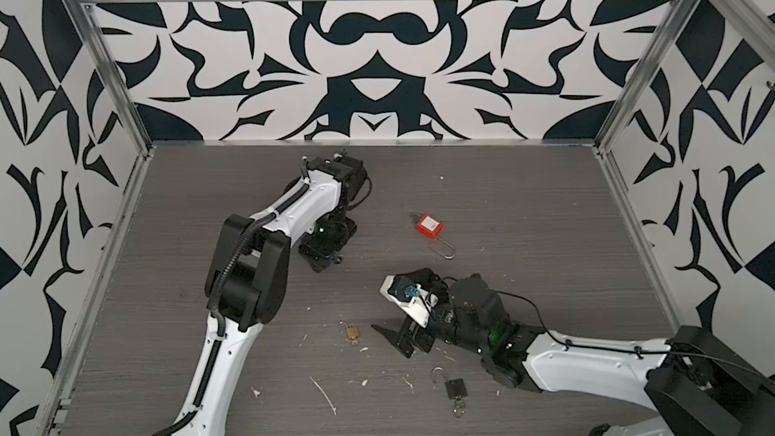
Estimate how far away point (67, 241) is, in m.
0.970
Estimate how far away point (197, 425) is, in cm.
64.6
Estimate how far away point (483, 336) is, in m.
0.668
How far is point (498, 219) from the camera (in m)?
1.094
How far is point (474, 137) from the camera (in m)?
1.292
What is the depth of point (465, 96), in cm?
120.0
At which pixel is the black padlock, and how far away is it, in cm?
(457, 390), 85.1 cm
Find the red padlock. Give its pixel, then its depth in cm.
(427, 225), 106.4 cm
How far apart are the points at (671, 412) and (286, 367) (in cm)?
61.1
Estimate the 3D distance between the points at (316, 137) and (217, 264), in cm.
68.8
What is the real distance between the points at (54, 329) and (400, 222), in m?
0.717
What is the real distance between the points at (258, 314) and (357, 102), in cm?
69.5
